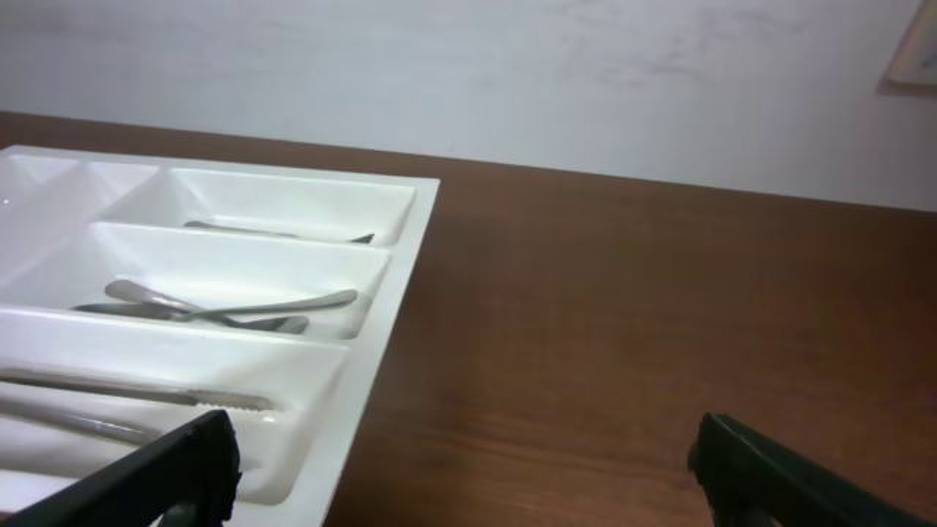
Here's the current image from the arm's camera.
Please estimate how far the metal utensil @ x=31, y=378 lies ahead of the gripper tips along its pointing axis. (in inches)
6.7

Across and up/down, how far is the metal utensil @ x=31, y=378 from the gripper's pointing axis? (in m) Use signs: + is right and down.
[-0.278, 0.122]

